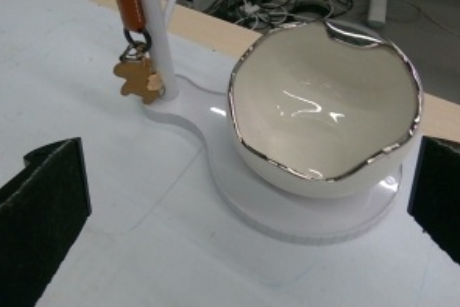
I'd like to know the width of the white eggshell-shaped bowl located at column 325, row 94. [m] 0.123
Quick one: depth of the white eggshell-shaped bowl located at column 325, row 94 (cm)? 29.4
